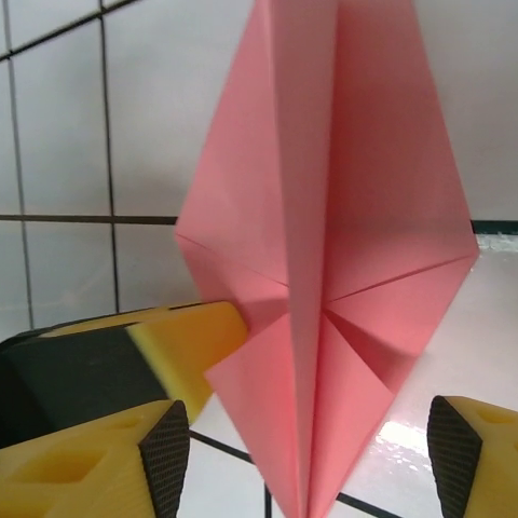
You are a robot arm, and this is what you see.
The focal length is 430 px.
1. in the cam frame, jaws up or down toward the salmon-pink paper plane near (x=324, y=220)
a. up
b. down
a
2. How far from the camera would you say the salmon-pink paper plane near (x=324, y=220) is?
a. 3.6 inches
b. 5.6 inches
b
